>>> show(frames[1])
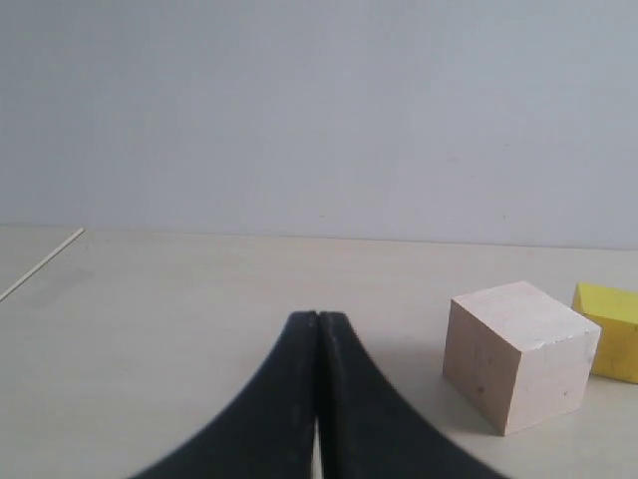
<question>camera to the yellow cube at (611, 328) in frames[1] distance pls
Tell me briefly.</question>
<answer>43.2 centimeters from the camera.</answer>
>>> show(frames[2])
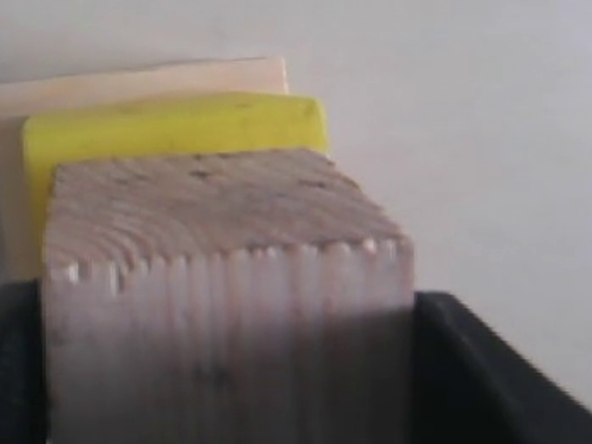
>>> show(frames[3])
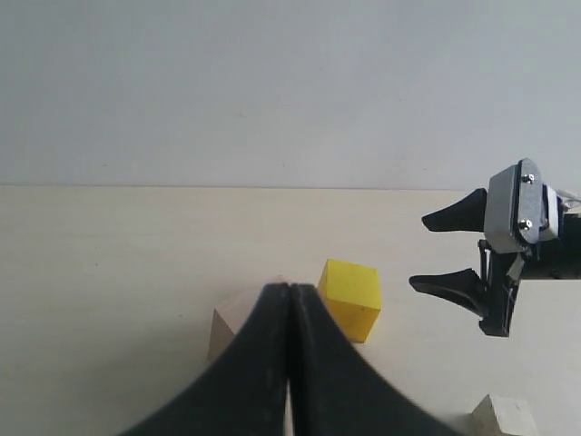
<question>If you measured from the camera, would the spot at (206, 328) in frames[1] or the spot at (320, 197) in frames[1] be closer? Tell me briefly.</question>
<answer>It's the spot at (206, 328) in frames[1].</answer>
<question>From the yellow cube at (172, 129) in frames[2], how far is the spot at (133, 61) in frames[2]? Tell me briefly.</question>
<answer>Looks like 14.1 centimeters.</answer>
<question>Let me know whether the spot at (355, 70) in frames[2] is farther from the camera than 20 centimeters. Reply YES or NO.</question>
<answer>YES.</answer>
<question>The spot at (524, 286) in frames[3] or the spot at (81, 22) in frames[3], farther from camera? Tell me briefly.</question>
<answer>The spot at (524, 286) in frames[3] is more distant.</answer>
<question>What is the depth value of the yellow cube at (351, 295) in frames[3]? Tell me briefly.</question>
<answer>The camera is 48.1 centimeters from the yellow cube at (351, 295) in frames[3].</answer>
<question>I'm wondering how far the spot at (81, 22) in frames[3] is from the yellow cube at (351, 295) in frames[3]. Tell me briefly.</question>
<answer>They're about 42.2 centimeters apart.</answer>
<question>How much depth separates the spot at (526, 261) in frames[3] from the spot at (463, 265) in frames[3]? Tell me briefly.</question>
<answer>My estimate is 30.6 centimeters.</answer>
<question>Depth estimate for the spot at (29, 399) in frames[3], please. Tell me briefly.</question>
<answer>About 39.4 centimeters.</answer>
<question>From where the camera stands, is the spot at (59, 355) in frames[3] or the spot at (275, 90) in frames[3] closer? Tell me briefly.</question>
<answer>The nearer one is the spot at (59, 355) in frames[3].</answer>
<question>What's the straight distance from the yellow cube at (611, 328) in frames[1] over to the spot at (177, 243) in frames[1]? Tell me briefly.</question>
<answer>Around 52.0 centimeters.</answer>
